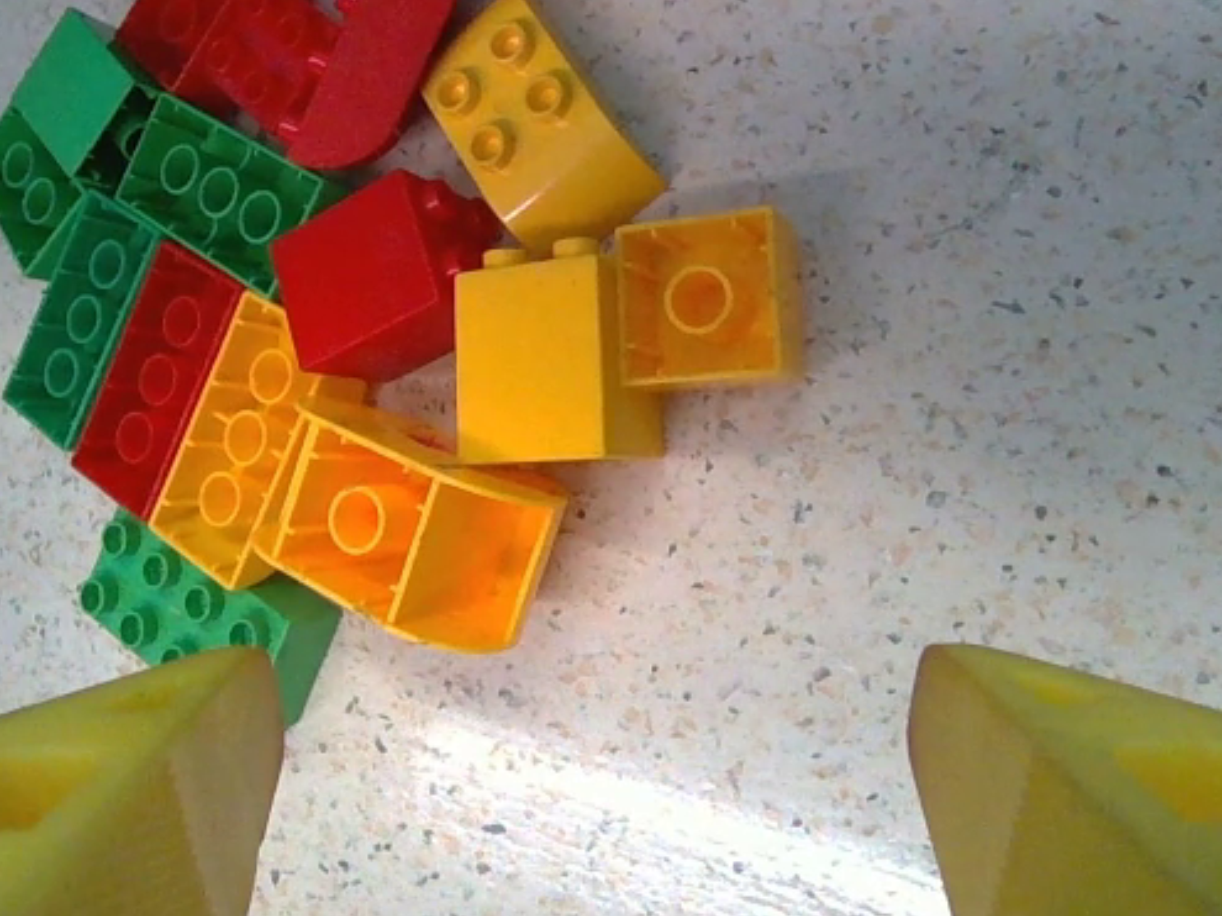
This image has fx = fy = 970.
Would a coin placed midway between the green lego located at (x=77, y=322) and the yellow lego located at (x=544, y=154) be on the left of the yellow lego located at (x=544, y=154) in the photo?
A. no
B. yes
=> B
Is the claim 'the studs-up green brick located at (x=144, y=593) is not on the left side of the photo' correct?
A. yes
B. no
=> B
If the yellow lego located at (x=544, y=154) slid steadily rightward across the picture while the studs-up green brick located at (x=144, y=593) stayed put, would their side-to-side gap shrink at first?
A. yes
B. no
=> B
